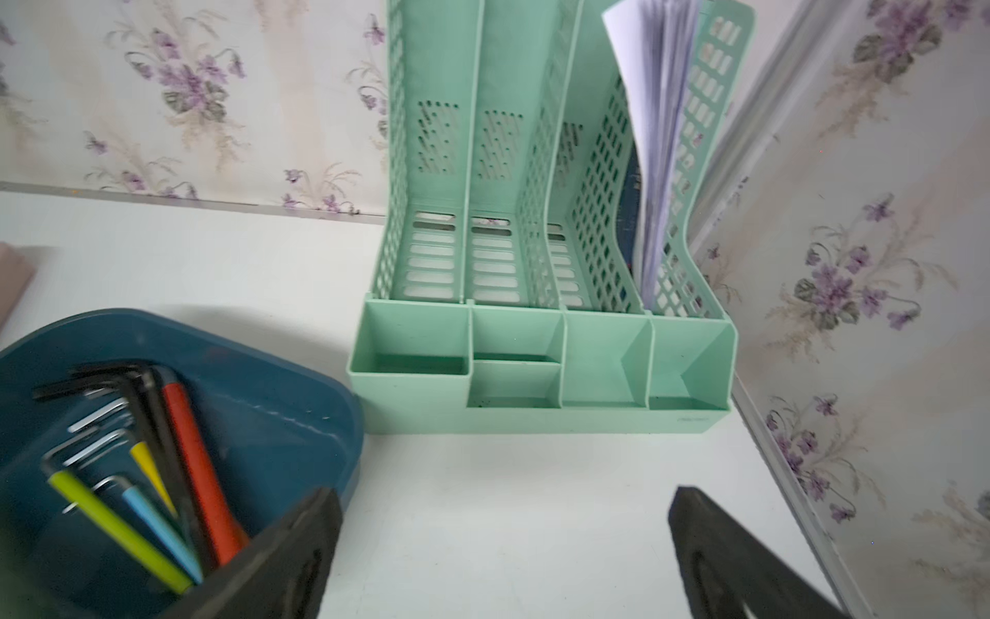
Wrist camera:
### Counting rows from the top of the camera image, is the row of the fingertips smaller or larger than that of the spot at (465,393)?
The row number is larger for the fingertips.

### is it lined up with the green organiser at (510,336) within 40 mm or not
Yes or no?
No.

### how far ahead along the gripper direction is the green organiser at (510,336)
Roughly 205 mm ahead of the tips.

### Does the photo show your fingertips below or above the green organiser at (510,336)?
In the photo, the fingertips are below the green organiser at (510,336).

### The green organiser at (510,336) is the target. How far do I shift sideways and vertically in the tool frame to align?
Shift 11 mm right and 72 mm down.

